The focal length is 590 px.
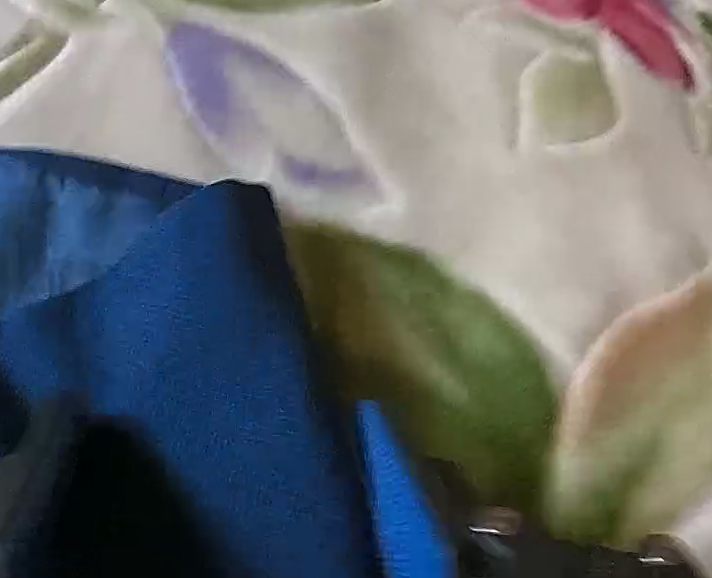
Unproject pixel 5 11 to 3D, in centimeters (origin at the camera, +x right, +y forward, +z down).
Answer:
(-12.7, 17.4, -10.5)

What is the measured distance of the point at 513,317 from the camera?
0.159 meters

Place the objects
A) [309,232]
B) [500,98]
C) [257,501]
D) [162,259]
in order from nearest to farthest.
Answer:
[257,501]
[162,259]
[309,232]
[500,98]

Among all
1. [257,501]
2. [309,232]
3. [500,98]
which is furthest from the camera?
[500,98]

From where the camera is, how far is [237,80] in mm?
180

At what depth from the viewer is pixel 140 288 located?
122 mm

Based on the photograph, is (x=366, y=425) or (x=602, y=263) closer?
(x=366, y=425)

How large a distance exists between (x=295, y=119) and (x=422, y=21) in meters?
0.083

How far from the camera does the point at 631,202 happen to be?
190 millimetres

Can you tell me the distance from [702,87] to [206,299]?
0.879 ft

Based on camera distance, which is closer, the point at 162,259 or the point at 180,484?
the point at 180,484

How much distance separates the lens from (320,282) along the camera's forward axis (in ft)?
0.491

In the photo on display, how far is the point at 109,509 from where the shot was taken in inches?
3.93

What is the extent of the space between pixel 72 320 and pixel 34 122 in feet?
0.246

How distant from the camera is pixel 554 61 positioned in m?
0.223

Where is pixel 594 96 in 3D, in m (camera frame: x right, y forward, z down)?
(0.100, 0.216, -0.074)

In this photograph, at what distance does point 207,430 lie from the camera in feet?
0.355

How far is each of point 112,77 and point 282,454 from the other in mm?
133

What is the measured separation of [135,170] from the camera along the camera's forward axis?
0.485ft

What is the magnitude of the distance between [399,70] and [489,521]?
16.0cm

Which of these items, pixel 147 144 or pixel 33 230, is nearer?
pixel 33 230

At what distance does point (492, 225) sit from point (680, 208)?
87mm

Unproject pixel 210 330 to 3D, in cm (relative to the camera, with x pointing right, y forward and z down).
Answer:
(-2.9, 11.7, 0.9)
